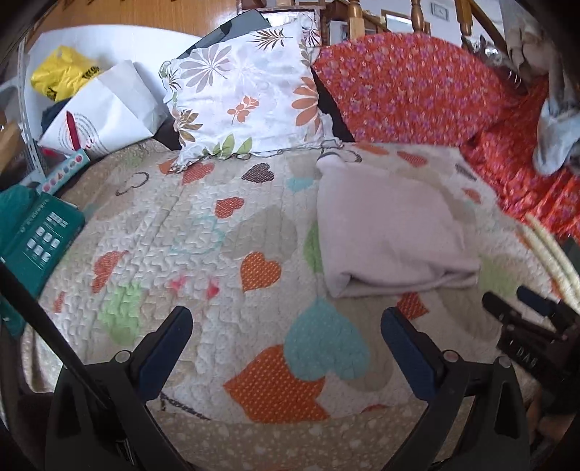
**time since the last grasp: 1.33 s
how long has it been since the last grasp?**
it's been 1.33 s since the last grasp.

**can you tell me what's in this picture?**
a black gripper is reaching over a bed with a heart-patterned quilt, a folded piece of cloth on top, and pillows, bags and other fabric around the edges.

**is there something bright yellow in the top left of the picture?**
yes, there is

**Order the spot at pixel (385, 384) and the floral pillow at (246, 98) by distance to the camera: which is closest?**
The spot at pixel (385, 384), it seems.

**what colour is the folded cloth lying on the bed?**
it's a pale pink.

